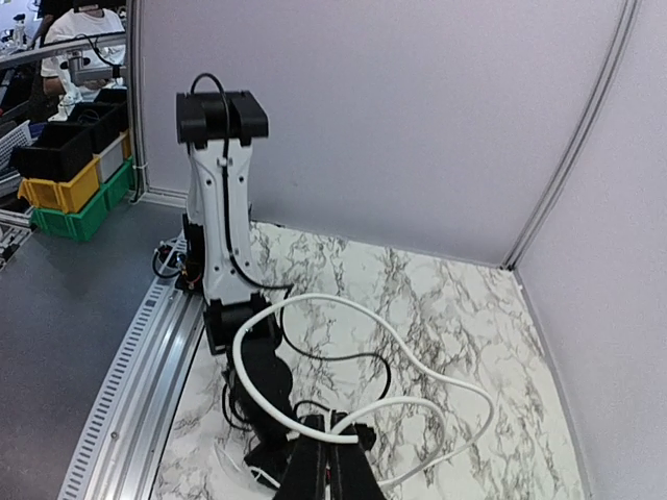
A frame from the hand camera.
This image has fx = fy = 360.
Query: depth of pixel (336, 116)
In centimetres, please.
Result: 74.3 cm, roughly.
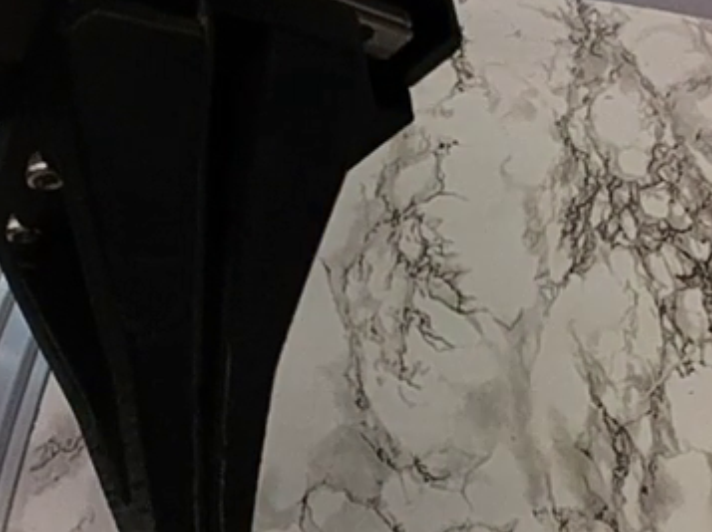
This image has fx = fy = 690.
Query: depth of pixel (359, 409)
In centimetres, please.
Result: 34.7 cm, roughly.
